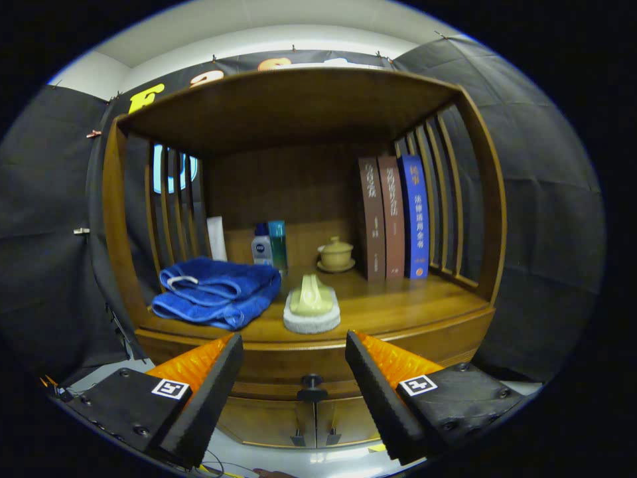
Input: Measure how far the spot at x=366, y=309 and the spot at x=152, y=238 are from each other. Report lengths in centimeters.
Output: approximately 37.3 cm
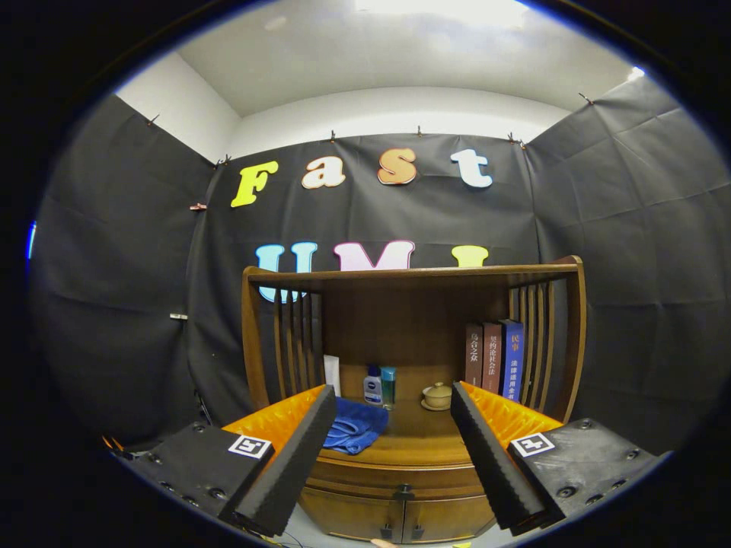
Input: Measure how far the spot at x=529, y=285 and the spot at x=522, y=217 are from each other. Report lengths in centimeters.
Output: approximately 76.5 cm
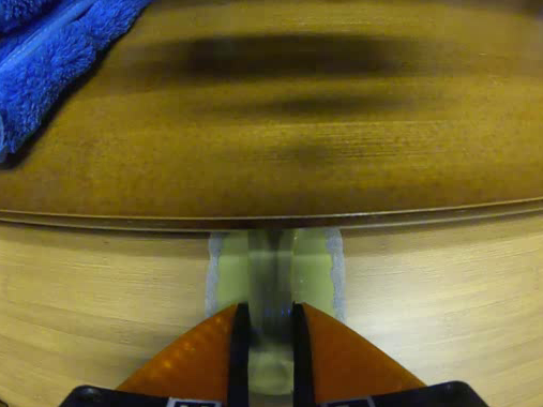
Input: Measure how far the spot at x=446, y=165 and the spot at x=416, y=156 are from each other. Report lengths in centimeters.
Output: approximately 0.9 cm
